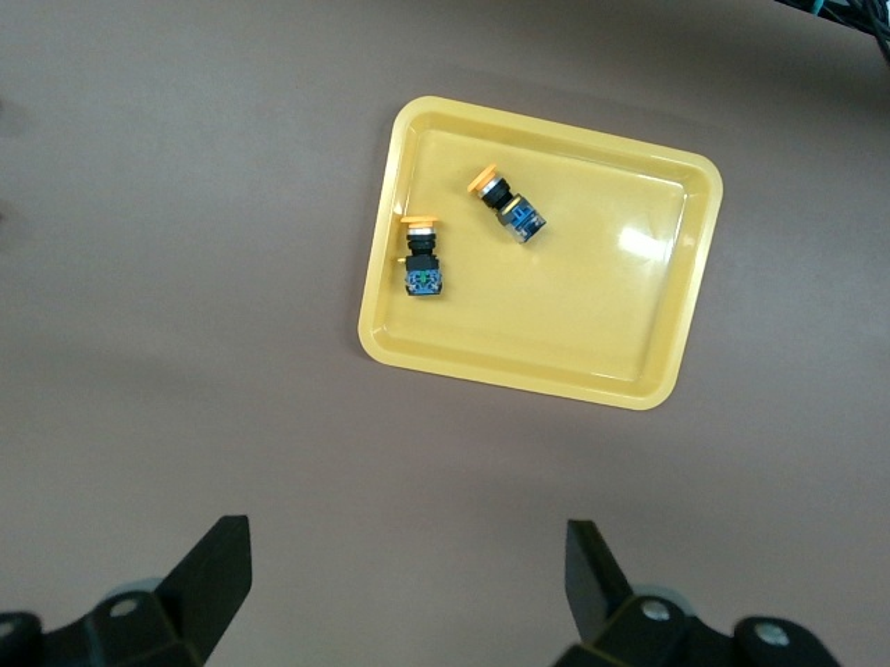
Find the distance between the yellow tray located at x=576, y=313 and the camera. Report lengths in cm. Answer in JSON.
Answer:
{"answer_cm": 57.2}
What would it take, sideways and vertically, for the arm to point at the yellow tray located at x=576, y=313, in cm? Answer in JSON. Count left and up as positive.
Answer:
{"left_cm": -15.0, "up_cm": 3.6}
